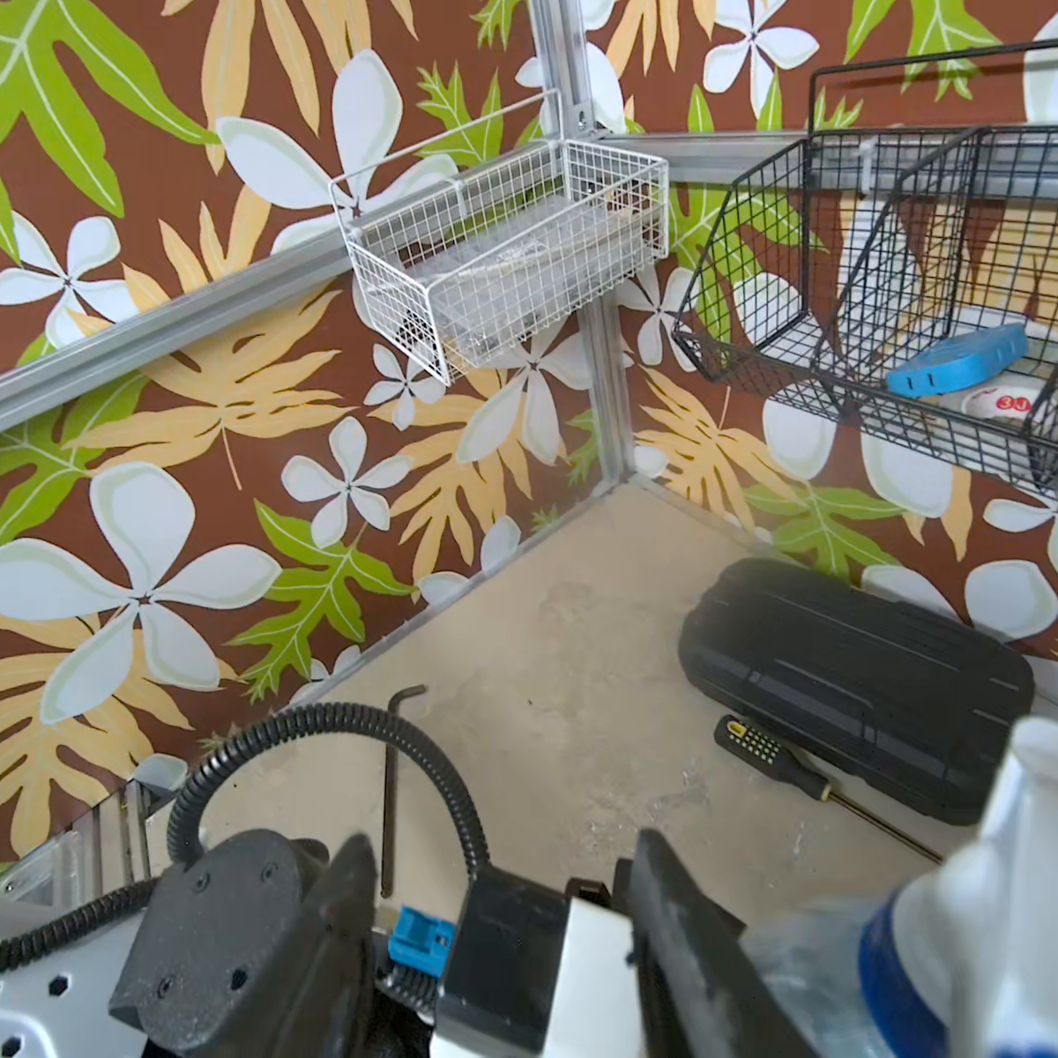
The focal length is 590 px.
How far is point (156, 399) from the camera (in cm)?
53.6
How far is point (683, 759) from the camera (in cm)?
53.8
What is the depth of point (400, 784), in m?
0.593
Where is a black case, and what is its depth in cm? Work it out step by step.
Location: (874, 681)
Endpoints: (814, 754), (889, 601)
Size in the image = √((889 - 814)² + (754 - 601)²) = 170 px
Physical size ≈ 14.3 cm
Distance from the camera = focal length × physical size / size in the image = 590 × 14.3 / 170 = 49.6 cm
